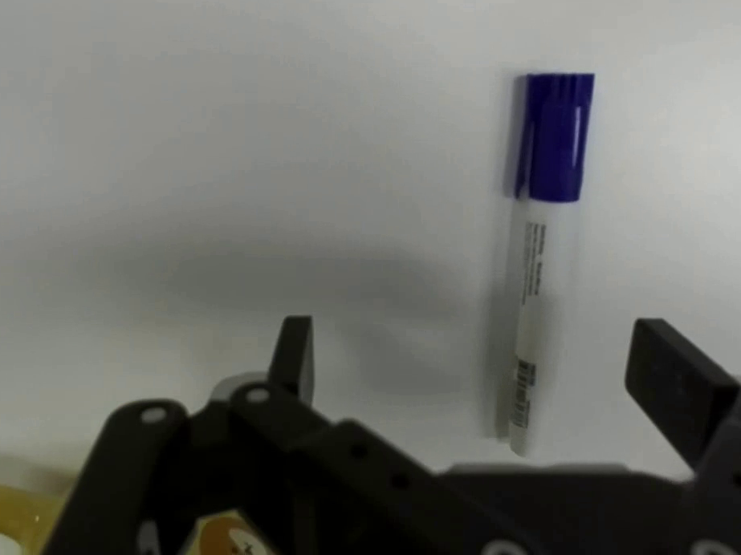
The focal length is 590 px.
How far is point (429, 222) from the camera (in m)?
0.189
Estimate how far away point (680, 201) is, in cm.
20.1
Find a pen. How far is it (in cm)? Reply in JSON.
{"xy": [558, 100], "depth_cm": 17.2}
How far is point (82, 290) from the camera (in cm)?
17.8
